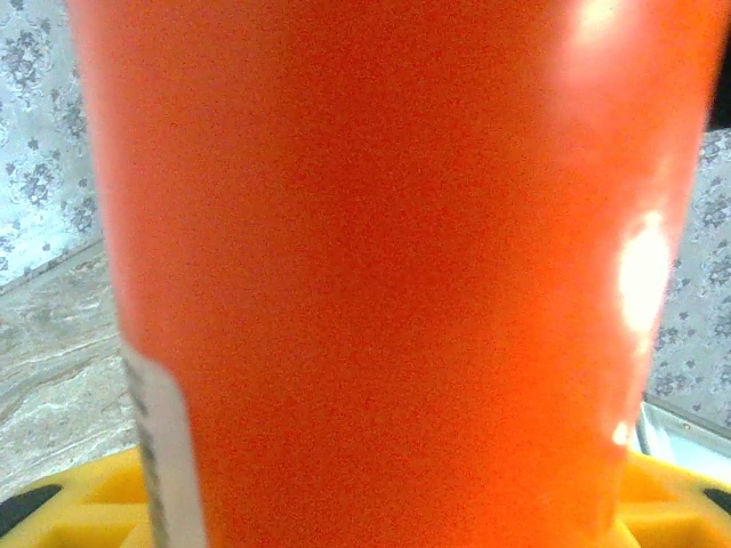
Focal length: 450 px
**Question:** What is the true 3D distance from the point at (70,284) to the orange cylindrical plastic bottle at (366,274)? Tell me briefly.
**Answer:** ~58.2 cm

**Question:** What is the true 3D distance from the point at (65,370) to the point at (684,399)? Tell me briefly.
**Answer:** ~83.3 cm

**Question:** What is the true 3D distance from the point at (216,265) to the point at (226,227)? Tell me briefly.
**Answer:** ~0.4 cm

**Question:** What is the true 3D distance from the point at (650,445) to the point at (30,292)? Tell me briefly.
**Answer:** ~79.6 cm

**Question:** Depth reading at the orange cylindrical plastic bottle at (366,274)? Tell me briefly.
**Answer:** It's about 4.2 cm away.

